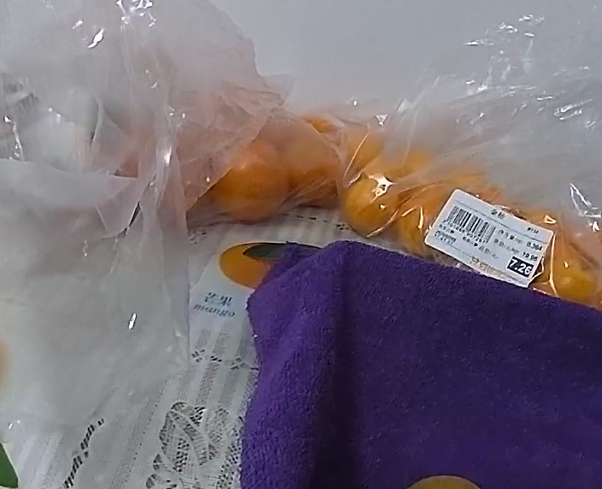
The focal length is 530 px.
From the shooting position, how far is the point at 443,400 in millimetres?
173

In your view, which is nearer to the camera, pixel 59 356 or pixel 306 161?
pixel 59 356

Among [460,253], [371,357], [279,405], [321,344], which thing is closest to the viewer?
[279,405]

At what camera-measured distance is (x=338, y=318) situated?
0.168 metres

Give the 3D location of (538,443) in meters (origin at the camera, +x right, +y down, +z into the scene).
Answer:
(0.085, 0.071, 0.166)

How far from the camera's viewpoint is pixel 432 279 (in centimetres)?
19.0

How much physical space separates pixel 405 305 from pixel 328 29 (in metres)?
0.212

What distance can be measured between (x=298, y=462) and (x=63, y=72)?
13.7 cm

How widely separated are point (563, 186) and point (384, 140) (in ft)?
0.346

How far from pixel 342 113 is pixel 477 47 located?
91 millimetres

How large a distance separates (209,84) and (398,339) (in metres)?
0.132

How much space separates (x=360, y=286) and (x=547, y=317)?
3.01 inches

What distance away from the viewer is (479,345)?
185 mm

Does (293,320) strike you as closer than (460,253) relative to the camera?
Yes

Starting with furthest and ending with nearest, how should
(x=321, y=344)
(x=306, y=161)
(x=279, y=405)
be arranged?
(x=306, y=161) → (x=321, y=344) → (x=279, y=405)

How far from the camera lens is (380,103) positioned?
0.309 meters

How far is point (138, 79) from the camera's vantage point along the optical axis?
13.6 cm

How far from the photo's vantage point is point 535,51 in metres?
0.291

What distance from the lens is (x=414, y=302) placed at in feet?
0.611

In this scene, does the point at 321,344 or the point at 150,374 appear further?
the point at 150,374

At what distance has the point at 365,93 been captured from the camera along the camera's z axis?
318mm

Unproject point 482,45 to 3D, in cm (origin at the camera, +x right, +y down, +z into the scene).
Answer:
(10.1, -12.8, 29.6)

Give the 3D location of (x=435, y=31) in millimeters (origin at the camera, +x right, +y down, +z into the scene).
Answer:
(74, -138, 306)
